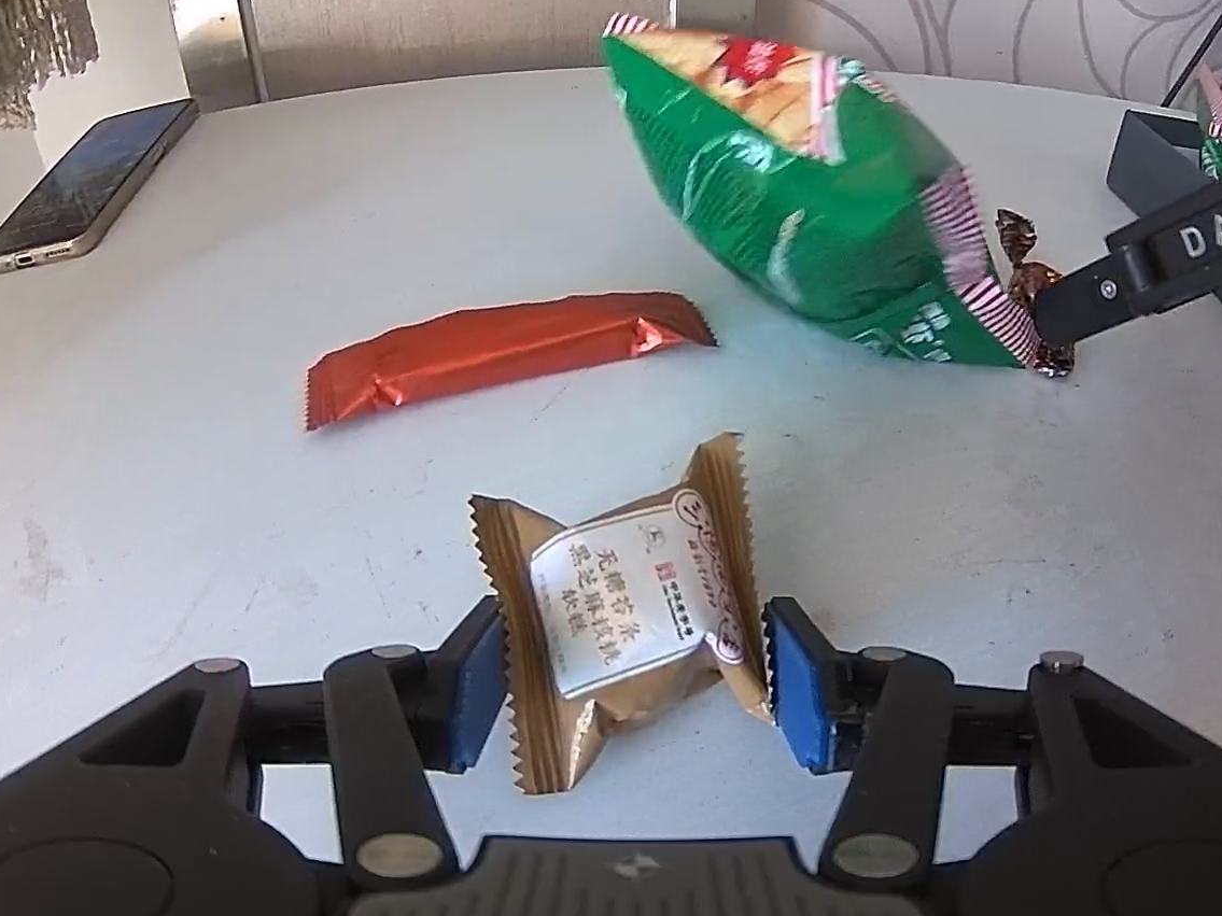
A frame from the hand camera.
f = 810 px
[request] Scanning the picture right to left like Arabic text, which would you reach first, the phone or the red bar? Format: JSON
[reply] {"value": "the red bar"}
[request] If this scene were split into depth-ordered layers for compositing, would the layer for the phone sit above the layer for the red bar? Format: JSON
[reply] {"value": "no"}
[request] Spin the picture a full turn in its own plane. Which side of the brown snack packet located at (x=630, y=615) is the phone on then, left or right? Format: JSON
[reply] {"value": "left"}
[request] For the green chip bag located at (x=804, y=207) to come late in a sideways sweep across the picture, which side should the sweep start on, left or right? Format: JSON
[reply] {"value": "left"}
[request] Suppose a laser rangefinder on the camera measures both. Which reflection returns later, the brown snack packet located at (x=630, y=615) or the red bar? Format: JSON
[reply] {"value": "the red bar"}
